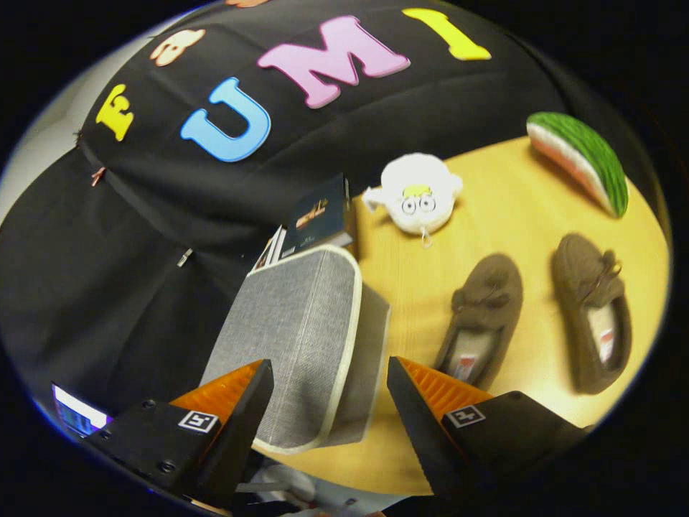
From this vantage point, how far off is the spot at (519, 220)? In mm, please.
I'd estimate 328 millimeters.
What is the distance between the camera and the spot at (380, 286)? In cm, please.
Depth: 43.2 centimeters.
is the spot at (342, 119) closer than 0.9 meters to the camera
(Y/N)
Y
